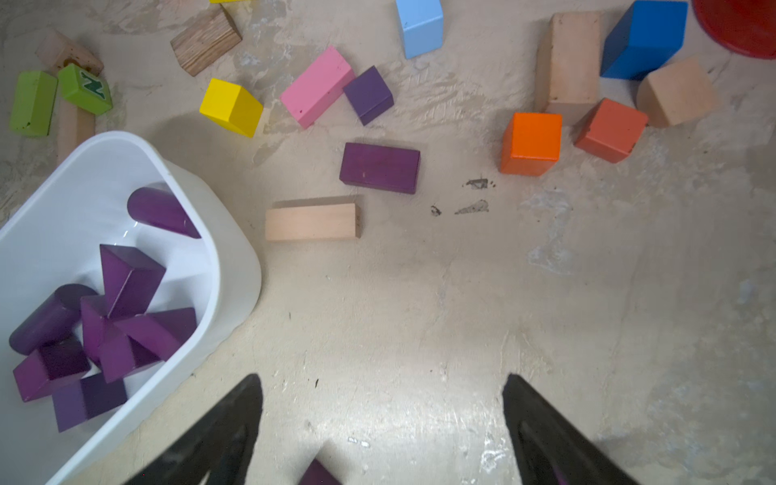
Query: How much space is there between your fingertips and the yellow cube at (230, 106)?
Result: around 23.5 cm
Query: How much space is there between your fingertips and the small purple cube at (367, 91)?
Result: around 20.4 cm
Query: How much space is there between your fingertips and the white bin at (74, 216)?
Result: around 29.9 cm
Query: How much space is there between your fingertips and the purple brick at (376, 167)?
Result: around 15.7 cm
